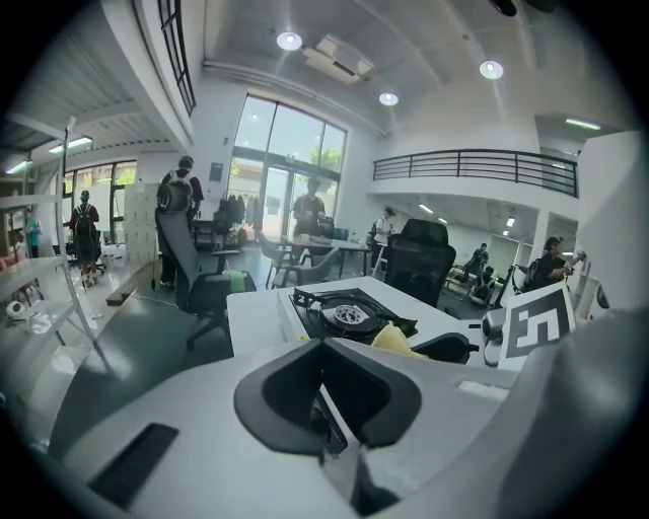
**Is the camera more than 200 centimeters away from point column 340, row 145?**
Yes.

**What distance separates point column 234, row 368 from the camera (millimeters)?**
63

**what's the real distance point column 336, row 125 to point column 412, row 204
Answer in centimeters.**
386.0

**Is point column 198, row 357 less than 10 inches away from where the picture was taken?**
No.

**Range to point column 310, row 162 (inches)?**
165.0

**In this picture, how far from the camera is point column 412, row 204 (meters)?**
5.090

